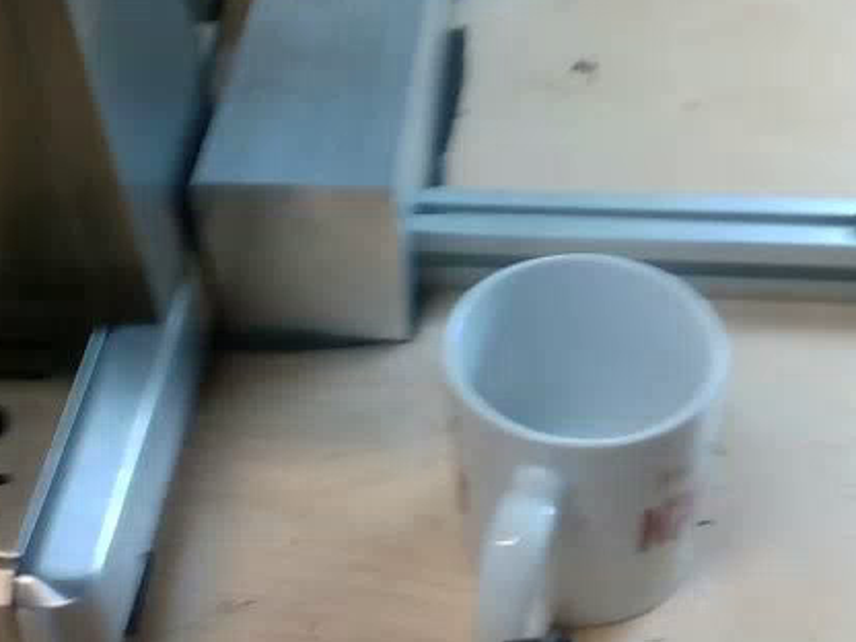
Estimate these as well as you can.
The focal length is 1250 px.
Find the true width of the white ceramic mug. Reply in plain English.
The estimated width of the white ceramic mug is 7.3 cm.
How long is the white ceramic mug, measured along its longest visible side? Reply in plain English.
Tip to tip, the white ceramic mug measures about 11.9 cm.
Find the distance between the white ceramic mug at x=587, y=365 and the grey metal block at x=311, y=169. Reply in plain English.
A string stretched from the white ceramic mug at x=587, y=365 to the grey metal block at x=311, y=169 would measure 12.7 cm.
